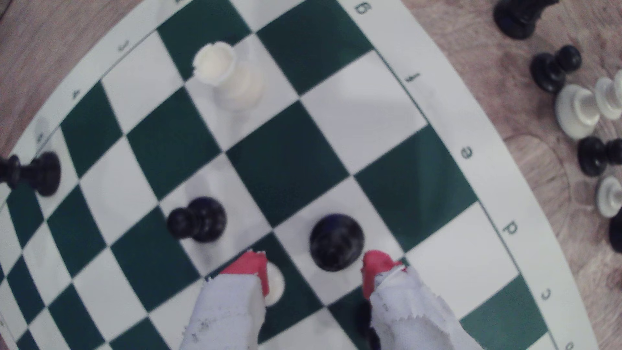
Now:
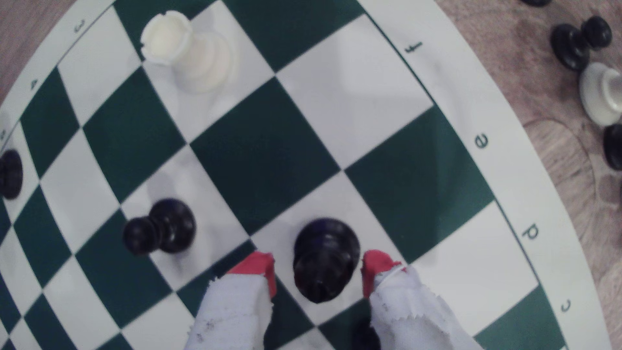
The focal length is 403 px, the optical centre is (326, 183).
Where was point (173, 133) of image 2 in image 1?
[210, 143]
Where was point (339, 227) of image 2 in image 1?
[347, 221]
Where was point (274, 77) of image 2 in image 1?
[298, 100]
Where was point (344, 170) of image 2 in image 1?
[353, 175]
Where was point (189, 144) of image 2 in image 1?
[224, 152]
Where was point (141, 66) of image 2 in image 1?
[183, 86]
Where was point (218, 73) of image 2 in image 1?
[252, 93]
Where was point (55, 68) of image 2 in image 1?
[99, 81]
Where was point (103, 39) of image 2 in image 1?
[147, 59]
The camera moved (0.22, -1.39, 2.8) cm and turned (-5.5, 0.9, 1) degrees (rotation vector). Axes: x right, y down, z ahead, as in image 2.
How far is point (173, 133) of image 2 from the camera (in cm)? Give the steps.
Same point in image 1: (210, 143)
Lens distortion: too large to triangulate
Estimated depth ≈ 12.9 cm
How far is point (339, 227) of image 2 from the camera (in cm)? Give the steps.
Same point in image 1: (347, 221)
Lens distortion: small
Without the rotation = (347, 221) rotated by (5.5, -0.9, -1) degrees = (341, 182)
Disparity in y = 182 - 227 = -45 px
Pixels from centre = 182 - 183 = -1 px
Depth = (focal length * move down - pixels from centre * move ahead) / disparity = (403 * (-1.39) - (-1) * 2.8) / (-45) = (-560.17 - (-2.8)) / (-45) = -557.37 / (-45) = 12.4 cm
